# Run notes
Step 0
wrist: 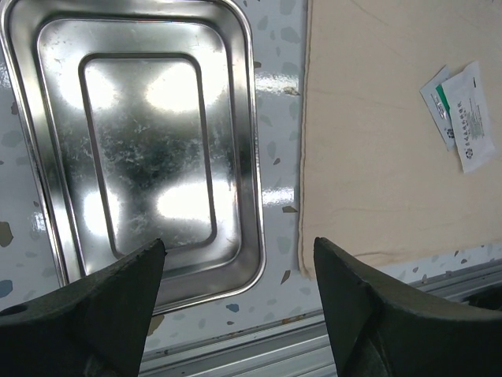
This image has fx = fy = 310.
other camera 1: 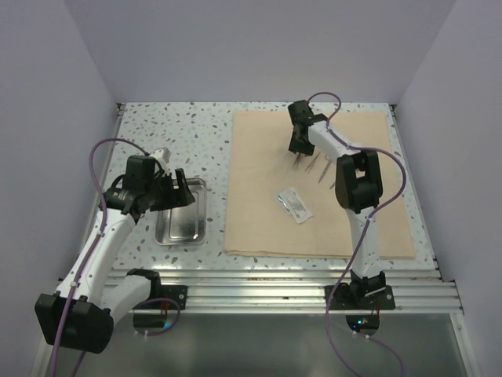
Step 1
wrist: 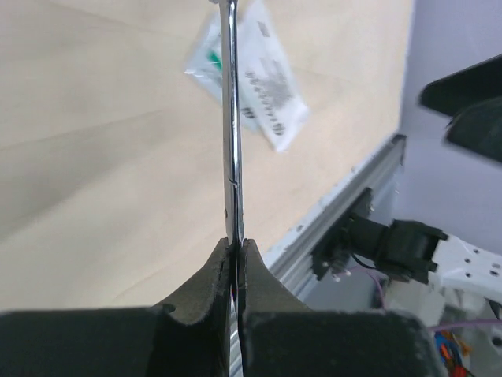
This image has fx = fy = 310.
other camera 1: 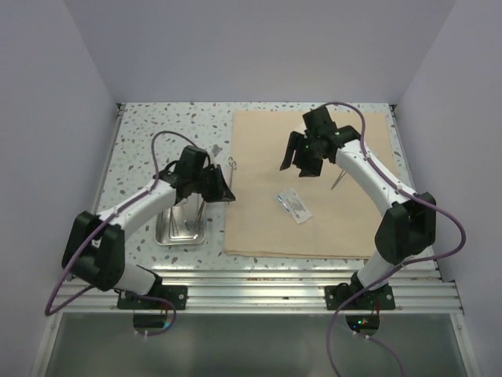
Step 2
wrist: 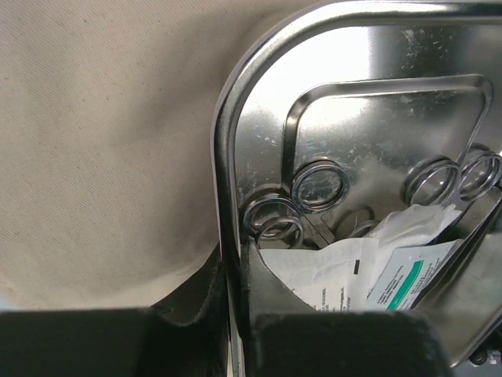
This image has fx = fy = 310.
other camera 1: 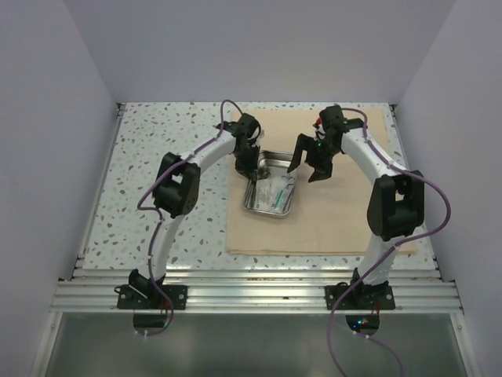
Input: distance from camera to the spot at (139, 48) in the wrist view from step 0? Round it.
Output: Approximately 24 cm
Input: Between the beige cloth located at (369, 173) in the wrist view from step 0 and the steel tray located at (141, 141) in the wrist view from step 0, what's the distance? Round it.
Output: Approximately 24 cm
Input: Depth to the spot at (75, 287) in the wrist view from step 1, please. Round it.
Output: Approximately 19 cm
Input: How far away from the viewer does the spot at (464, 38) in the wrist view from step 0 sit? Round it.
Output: Approximately 36 cm
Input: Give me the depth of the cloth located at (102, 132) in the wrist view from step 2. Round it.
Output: Approximately 10 cm
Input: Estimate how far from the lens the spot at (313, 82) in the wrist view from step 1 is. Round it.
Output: Approximately 33 cm
